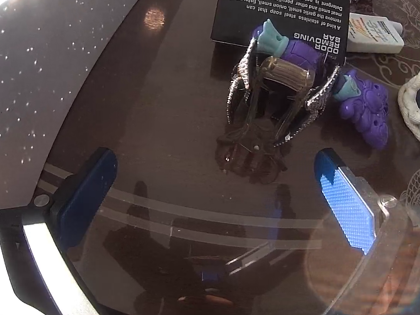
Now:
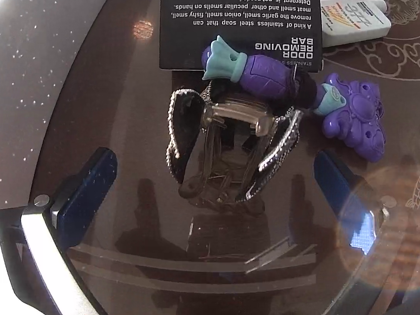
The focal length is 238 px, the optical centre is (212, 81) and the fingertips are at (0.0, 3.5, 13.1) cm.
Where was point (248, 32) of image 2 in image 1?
[290, 23]
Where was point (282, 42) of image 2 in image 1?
[315, 36]
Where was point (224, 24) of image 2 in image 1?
[272, 13]
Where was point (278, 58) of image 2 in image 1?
[312, 47]
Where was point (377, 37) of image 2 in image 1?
[390, 53]
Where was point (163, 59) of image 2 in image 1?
[216, 31]
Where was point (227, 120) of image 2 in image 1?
[268, 85]
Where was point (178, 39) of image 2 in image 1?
[232, 17]
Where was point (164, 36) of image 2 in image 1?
[220, 12]
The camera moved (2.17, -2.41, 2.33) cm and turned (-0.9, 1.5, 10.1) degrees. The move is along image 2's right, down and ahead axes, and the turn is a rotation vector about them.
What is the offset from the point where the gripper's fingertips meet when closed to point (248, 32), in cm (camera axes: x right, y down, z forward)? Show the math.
In image 1: (290, 23)
Lens distortion: too large to triangulate
Depth ≈ 13.8 cm
Right of the camera = (x − centre x) × depth / focal length = (248 − 212) × 13.8 / 238 = 2.1 cm
Down from the camera = (y − centre y) × depth / focal length = (32 − 81) × 13.8 / 238 = -2.8 cm
From the fingertips = (right, down, depth) − fingertips = (2.1, -2.8, 13.8) − (0.0, 3.5, 13.1) = (2.1, -6.3, 0.7) cm
Is that point where the fingertips would close? no
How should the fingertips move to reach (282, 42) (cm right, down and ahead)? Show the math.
In image 1: (315, 36)
Lens distortion: too large to triangulate
Depth ≈ 13.7 cm
Right of the camera ≈ 4.2 cm
Down from the camera ≈ -2.3 cm
From the fingertips = (right, down, depth) − fingertips = (4.2, -2.3, 13.7) − (0.0, 3.5, 13.1) = (4.2, -5.8, 0.6) cm
Is that point where the fingertips would close? no
